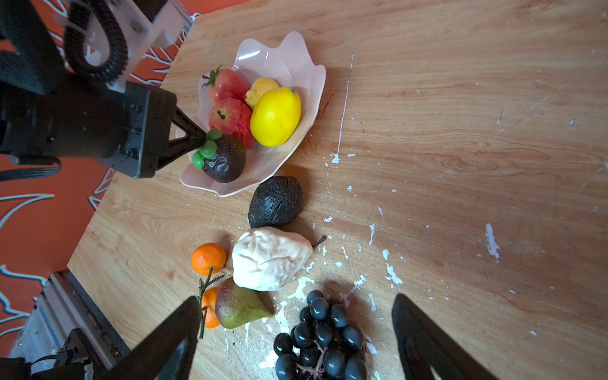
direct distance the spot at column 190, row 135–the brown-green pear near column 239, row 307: 18.9 centimeters
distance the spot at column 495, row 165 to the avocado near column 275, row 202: 22.8 centimeters
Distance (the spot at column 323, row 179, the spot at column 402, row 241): 11.7 centimeters
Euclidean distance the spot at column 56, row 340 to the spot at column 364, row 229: 62.8 centimeters
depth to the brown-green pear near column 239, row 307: 23.5 centimeters
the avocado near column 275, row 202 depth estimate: 24.5 centimeters
